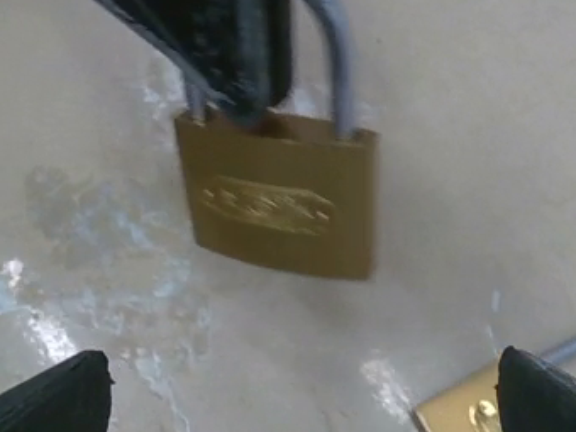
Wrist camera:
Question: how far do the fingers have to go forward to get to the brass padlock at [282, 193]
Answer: 7.1 centimeters

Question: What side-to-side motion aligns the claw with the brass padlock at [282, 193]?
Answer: left: 0.7 centimeters

